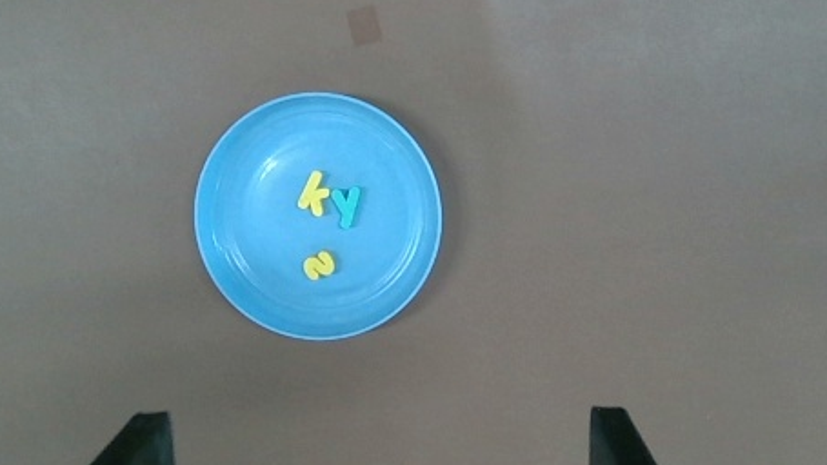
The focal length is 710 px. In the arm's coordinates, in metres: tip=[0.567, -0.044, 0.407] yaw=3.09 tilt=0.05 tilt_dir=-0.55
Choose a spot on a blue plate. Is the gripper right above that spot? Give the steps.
Blue plate: at (260, 238)
Going straight down, the gripper lands at: (441, 205)
Offset right in the picture ≈ -0.149 m
Offset up in the picture ≈ -0.029 m
Picture right, in the arm's axes = (cos(yaw), sin(yaw)) = (cos(3.09), sin(3.09)) = (-0.999, 0.052)
Picture up, in the arm's axes = (-sin(yaw), cos(yaw)) = (-0.052, -0.999)
Move = offset right · picture right + offset up · picture up = -0.149 · (-0.999, 0.052) + (-0.029) · (-0.052, -0.999) = (0.150, 0.021) m
Goal = tip + move = (0.567, -0.044) + (0.150, 0.021) = (0.717, -0.023) m
Distance to move = √(0.150² + 0.021²) = 0.151 m
Lined up (within 0.02 m)? 0.151 ≥ 0.02, so no
